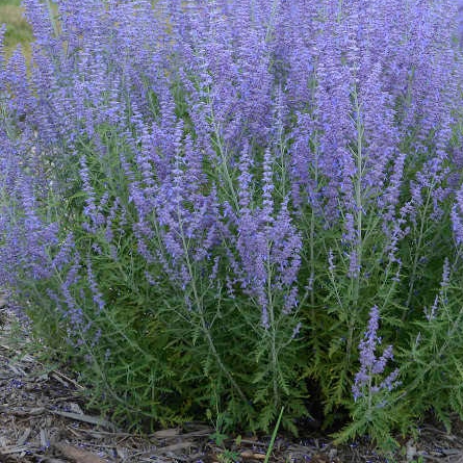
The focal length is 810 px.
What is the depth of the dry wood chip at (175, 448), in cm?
322.1
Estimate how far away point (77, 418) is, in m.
3.389
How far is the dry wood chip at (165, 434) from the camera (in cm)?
328.5
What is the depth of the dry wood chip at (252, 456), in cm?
316.6
